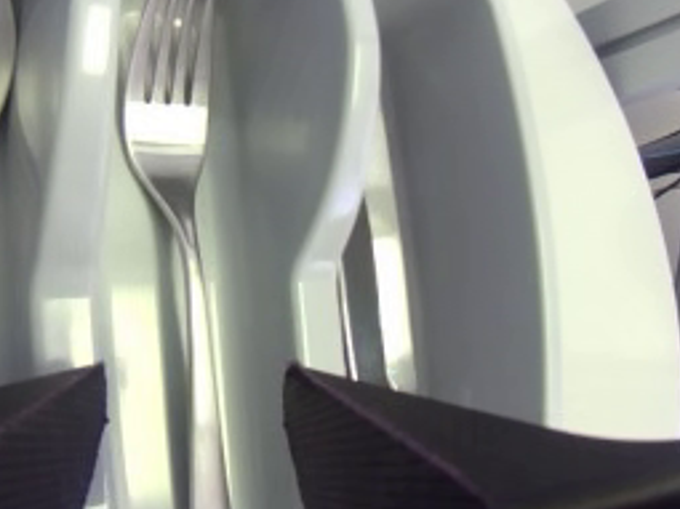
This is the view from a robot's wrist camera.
The camera sees the fork at (169, 121) at a depth of 160 millimetres.
How much farther the spot at (502, 209) is than the spot at (44, 475) from the camera: 96 millimetres.
Of the spot at (356, 97) and the spot at (4, 267), nearest the camera position is the spot at (4, 267).
Of the spot at (532, 414) and the spot at (654, 246), the lower depth value goes to the spot at (532, 414).
The direct distance between the spot at (4, 267) and the fork at (169, 121) works out to 65 millimetres.
Between the spot at (44, 475) and the spot at (356, 97), the distance is 106 millimetres.
distance from the spot at (446, 371) to the spot at (654, 246) is roughly 261 millimetres
Measured in 3D, the distance from the spot at (532, 414) to the spot at (502, 209) is 62 millimetres.
